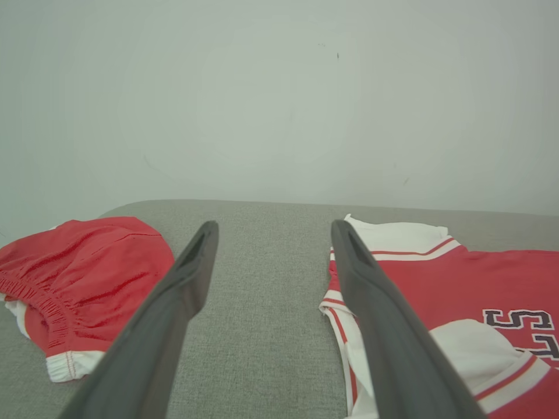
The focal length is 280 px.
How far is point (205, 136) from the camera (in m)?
0.605
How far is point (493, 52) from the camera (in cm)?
51.8
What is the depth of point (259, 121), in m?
0.588
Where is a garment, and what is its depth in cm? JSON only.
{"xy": [73, 275], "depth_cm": 26.7}
